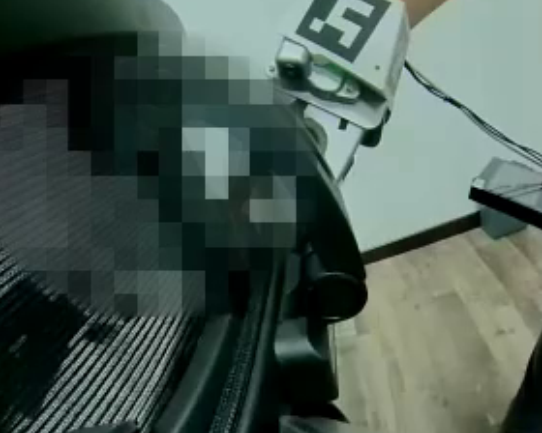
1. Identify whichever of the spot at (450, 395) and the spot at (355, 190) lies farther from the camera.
spot at (355, 190)
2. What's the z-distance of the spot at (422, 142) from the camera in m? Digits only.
1.35
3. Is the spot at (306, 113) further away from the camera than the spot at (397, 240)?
no
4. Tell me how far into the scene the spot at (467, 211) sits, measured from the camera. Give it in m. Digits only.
1.48
